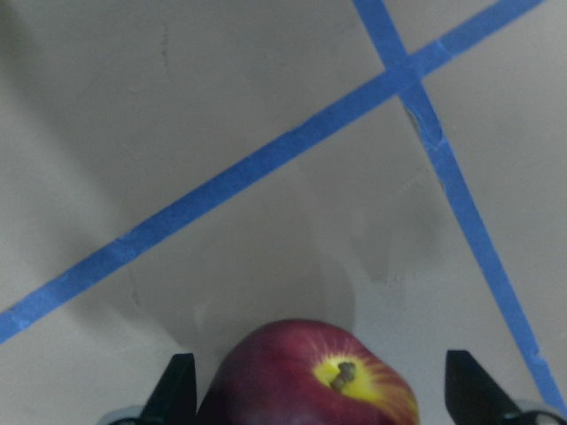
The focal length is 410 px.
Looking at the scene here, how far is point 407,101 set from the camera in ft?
0.517

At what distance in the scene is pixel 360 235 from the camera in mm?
168

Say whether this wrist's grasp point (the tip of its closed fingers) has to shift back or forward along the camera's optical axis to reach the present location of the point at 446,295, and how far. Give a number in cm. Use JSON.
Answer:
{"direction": "forward", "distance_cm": 2.4}

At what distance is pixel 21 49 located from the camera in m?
0.130

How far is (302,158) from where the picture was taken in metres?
0.156

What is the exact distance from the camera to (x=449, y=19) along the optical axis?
0.501ft

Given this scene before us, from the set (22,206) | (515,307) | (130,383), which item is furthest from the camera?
(515,307)

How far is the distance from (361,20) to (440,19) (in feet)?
0.101

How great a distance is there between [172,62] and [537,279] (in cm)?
18.4

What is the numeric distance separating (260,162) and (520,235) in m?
0.121

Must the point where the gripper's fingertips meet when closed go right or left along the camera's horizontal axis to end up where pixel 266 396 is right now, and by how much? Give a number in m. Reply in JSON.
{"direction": "left", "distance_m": 0.019}

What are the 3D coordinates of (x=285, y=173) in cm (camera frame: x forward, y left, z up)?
(15.6, 0.0, 1.5)

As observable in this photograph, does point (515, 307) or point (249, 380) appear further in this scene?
point (515, 307)

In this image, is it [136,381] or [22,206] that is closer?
[22,206]

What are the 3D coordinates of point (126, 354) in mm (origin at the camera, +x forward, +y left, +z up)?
(162, 63, -56)

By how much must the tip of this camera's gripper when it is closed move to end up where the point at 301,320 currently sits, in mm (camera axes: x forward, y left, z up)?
(13, 6, 13)

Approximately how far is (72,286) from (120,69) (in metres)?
0.080

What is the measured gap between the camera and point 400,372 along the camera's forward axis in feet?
0.624

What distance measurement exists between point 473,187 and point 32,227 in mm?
171

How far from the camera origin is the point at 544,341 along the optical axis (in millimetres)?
202

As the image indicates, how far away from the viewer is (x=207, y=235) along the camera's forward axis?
15.6 centimetres

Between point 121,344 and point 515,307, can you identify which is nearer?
point 121,344

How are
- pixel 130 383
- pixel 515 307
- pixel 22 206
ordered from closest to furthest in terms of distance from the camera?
pixel 22 206 → pixel 130 383 → pixel 515 307

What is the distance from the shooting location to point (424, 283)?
180 mm

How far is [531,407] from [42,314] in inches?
9.19

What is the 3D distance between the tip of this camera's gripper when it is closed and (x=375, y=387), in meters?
0.028

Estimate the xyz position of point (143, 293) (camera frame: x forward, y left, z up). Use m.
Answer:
(0.157, 0.055, -0.030)
